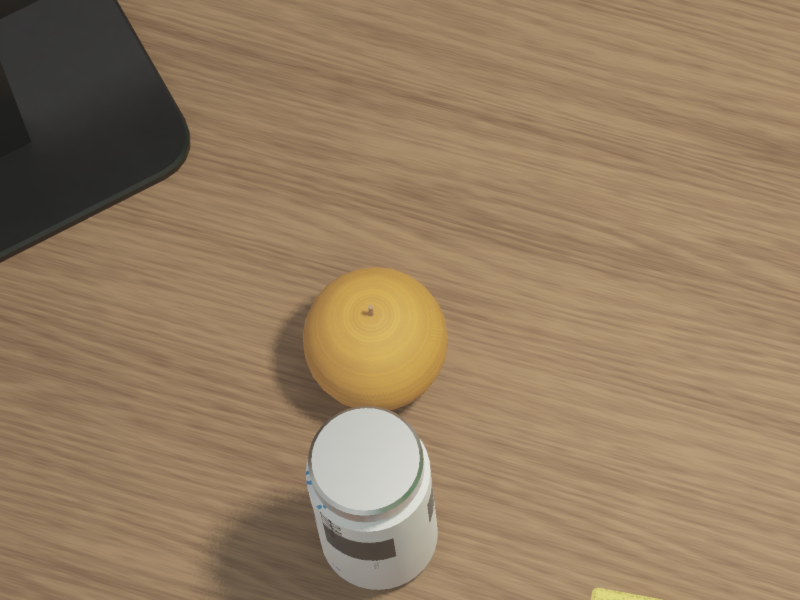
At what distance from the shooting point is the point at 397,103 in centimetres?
165.9

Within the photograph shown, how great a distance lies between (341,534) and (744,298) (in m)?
0.283

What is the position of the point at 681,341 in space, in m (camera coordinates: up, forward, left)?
(-0.023, 1.595, -0.154)

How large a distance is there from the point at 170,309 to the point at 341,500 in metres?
0.225

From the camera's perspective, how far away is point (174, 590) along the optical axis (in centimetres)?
155.5

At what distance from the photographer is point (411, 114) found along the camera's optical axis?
5.432ft

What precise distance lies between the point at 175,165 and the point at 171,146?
0.45 inches

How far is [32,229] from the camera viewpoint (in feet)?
5.345

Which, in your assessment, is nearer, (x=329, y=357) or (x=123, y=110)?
(x=329, y=357)

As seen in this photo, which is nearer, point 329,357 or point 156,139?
point 329,357

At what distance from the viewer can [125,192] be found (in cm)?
163.6

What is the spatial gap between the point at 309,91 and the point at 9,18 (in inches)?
7.05

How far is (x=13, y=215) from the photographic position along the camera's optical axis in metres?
1.633

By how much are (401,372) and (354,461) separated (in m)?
0.101

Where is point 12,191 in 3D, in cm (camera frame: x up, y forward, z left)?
(6.1, 163.9, 21.7)

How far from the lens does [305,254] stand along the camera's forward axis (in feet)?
5.335

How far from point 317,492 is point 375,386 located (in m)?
0.109

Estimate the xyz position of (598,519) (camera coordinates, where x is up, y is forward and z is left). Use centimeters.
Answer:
(-11.7, 155.9, -10.6)

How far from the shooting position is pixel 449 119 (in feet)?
5.424

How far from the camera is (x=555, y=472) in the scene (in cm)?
157.0
